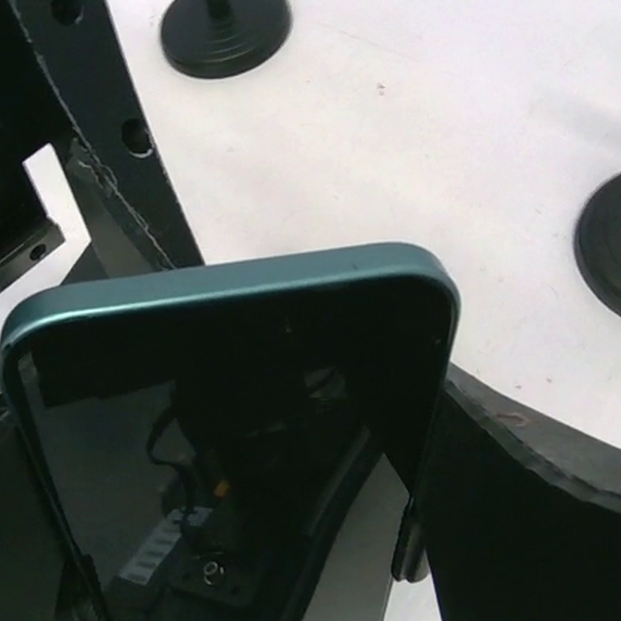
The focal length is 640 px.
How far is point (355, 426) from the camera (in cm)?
11.7
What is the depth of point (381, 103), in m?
0.470
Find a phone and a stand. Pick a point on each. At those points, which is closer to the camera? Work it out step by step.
Phone: pixel (216, 386), depth: about 10.4 cm
Stand: pixel (225, 20), depth: about 52.8 cm
Comparison: 10.4 < 52.8
Closer: phone
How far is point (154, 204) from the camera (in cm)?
16.1
